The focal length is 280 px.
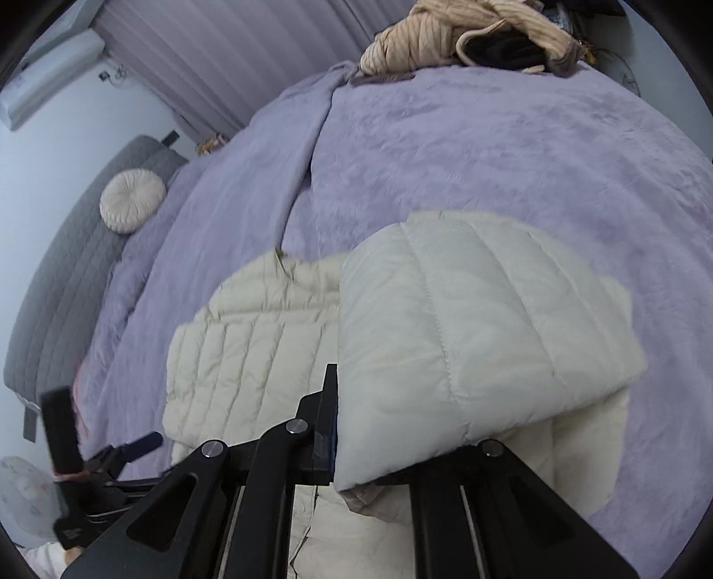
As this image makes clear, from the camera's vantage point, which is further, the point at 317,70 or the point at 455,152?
the point at 317,70

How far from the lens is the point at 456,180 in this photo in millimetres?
282

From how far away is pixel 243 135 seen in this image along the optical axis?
2.977ft

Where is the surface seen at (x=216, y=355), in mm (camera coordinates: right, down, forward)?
(-157, 61, 287)

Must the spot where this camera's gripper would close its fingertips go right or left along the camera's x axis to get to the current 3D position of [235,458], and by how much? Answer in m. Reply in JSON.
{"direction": "left", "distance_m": 0.036}

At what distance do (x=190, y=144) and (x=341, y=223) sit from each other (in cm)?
218.8

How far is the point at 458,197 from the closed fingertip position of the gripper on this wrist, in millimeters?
238

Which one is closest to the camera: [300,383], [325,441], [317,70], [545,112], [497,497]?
[497,497]

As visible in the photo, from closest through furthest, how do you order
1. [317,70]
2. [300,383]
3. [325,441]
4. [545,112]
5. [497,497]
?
[497,497], [325,441], [300,383], [545,112], [317,70]

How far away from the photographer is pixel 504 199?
240mm

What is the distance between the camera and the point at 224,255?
437 millimetres

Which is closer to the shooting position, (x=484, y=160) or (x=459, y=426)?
(x=459, y=426)

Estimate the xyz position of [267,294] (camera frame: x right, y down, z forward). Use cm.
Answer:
(-9.4, -0.9, 29.6)

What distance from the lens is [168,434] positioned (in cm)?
26.1

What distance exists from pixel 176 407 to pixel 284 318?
195 millimetres

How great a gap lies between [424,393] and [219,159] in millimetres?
1106

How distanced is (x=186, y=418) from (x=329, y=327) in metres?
0.212

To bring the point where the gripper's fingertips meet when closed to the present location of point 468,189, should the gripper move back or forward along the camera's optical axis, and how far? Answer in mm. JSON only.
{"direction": "forward", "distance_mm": 138}

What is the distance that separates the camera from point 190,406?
0.876 feet

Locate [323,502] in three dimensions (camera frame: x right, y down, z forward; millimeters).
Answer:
(-20, 147, 161)

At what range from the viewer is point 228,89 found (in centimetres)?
128.5

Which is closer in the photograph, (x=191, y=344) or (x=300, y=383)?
(x=300, y=383)

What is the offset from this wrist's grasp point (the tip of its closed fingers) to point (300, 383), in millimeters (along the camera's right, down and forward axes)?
(-44, 32, 92)

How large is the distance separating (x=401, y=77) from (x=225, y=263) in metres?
0.680

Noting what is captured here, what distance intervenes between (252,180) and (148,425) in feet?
1.772

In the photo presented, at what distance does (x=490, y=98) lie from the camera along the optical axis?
0.348 m

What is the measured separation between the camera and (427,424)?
65 mm
